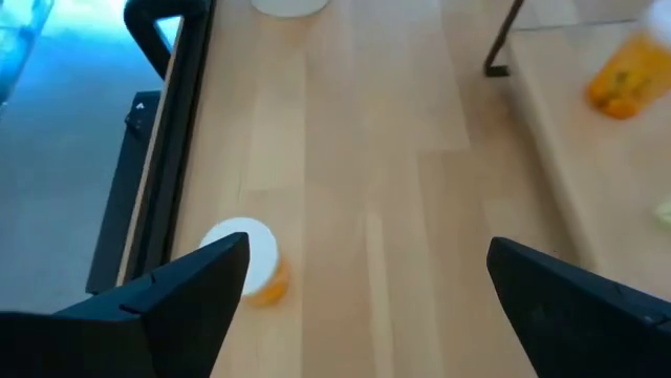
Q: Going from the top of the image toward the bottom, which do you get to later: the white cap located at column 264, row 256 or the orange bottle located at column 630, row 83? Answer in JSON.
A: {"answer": "the white cap"}
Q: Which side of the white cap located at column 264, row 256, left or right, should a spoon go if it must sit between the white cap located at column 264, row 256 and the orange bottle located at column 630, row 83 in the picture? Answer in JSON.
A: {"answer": "right"}
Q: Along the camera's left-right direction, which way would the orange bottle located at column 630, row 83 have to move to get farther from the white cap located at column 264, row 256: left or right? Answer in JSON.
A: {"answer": "right"}
